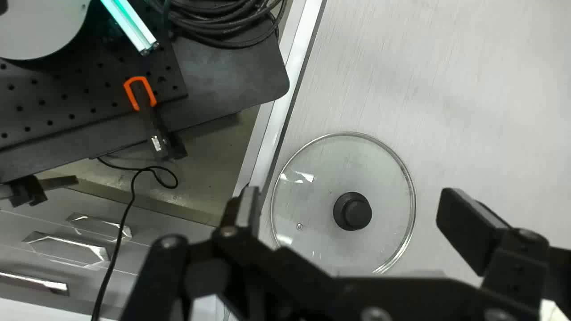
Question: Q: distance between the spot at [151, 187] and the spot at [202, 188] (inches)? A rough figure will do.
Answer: approximately 8 in

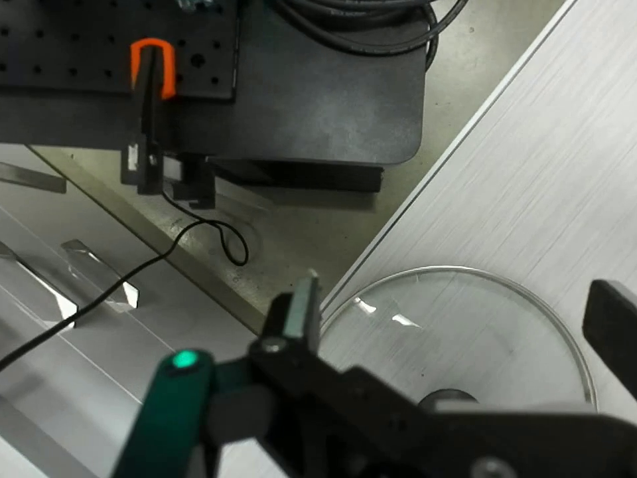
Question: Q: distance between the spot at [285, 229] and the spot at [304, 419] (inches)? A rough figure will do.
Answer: approximately 51 in

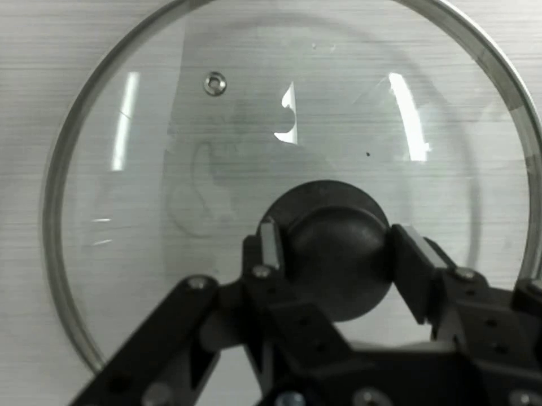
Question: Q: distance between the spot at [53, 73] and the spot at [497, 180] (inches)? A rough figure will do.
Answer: approximately 11 in

